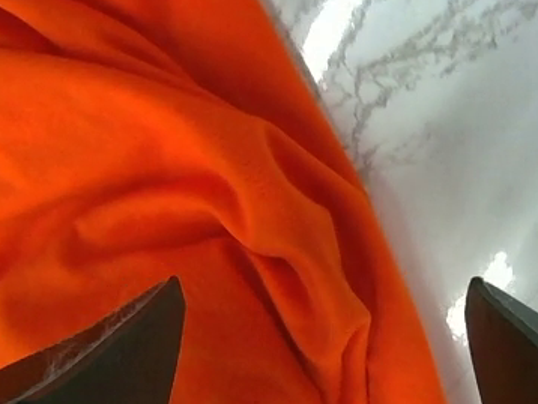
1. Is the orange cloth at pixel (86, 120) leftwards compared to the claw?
yes
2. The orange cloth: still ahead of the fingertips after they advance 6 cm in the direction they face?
no
